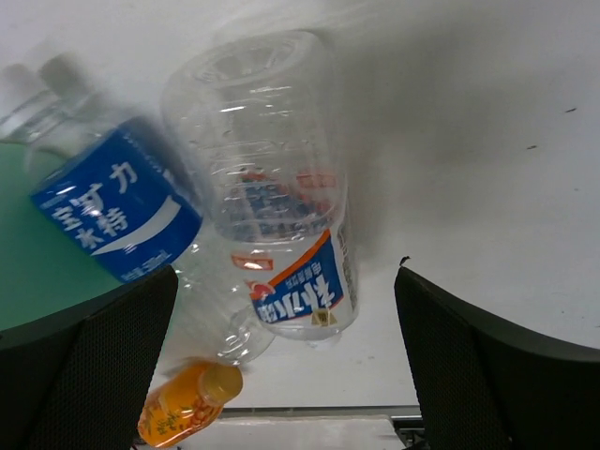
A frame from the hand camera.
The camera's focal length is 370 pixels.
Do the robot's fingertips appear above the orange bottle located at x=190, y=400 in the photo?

Yes.

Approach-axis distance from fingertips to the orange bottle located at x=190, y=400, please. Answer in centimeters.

1.8 centimeters ahead.

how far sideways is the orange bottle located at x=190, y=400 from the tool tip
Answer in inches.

Around 4.1 inches to the left.

